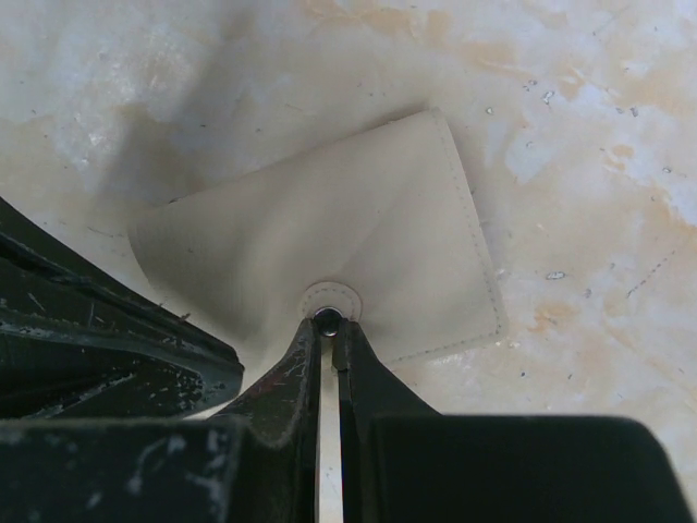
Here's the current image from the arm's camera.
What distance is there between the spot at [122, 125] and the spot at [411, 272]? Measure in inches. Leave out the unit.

4

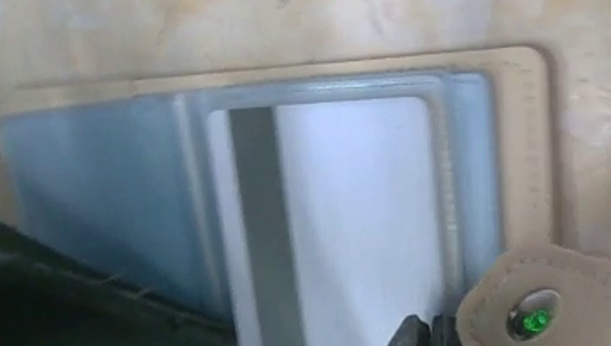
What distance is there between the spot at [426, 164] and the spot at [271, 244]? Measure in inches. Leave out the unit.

2

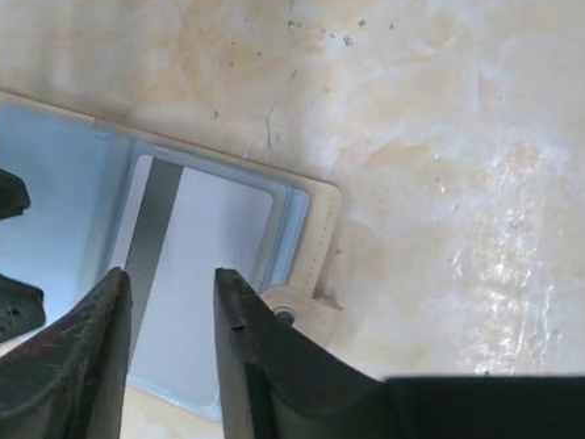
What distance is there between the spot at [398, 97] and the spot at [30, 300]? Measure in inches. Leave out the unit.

6

